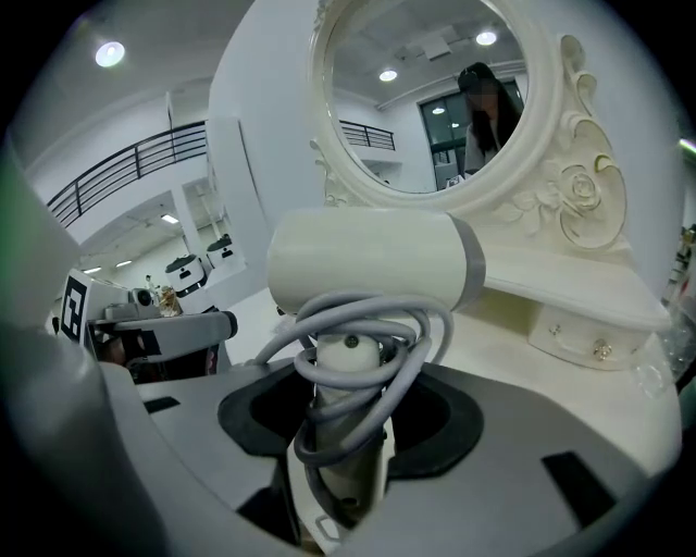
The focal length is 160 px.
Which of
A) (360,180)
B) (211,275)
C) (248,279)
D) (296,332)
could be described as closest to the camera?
(296,332)

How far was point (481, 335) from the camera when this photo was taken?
18.8cm

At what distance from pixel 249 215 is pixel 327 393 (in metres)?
1.30

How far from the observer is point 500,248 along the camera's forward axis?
209mm

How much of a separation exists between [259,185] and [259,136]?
33.1cm

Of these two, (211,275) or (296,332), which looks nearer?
(296,332)

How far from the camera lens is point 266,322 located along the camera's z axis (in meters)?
0.36

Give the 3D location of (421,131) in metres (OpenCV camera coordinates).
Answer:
(1.799, -3.708, 3.142)

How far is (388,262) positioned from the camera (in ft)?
0.23

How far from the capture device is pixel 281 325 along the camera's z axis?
0.33 m

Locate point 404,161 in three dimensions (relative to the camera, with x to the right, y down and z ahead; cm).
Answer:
(142.3, -307.6, 371.2)

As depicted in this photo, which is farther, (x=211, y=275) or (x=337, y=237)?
(x=211, y=275)

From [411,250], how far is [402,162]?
195.48 inches

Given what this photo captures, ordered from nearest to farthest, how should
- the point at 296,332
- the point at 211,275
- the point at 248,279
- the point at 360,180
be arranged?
the point at 296,332, the point at 360,180, the point at 248,279, the point at 211,275

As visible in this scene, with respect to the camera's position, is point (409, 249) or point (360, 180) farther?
point (360, 180)

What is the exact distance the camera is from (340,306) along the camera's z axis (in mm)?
69

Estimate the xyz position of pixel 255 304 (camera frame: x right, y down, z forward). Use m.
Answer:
(-0.294, 0.081, 0.464)

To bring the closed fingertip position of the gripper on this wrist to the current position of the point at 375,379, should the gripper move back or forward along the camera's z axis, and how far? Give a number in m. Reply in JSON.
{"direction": "back", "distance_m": 0.042}

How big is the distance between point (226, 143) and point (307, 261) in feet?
4.87

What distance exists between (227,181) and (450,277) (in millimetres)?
1398

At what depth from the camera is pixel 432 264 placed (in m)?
0.07

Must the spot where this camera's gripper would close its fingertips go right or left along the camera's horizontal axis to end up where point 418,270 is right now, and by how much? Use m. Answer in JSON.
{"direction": "right", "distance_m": 0.037}

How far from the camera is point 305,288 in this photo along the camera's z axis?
0.244 feet

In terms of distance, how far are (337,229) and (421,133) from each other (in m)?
5.12

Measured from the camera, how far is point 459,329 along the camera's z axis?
8.34 inches

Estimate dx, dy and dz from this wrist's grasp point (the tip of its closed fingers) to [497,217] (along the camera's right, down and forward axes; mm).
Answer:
(236, -147, 90)

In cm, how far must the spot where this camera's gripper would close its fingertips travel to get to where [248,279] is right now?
125.9
